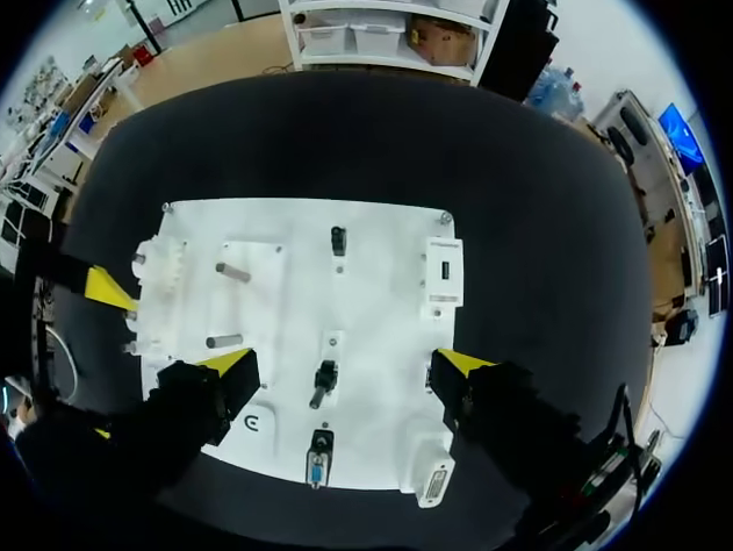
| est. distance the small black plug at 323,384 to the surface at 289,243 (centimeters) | 11.2 |
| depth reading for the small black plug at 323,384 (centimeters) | 14.2 |
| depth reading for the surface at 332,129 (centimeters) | 22.1 |
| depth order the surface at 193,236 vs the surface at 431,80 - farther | surface at 431,80 |
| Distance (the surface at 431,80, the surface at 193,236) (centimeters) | 34.4 |
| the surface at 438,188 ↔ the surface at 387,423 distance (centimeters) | 20.5 |
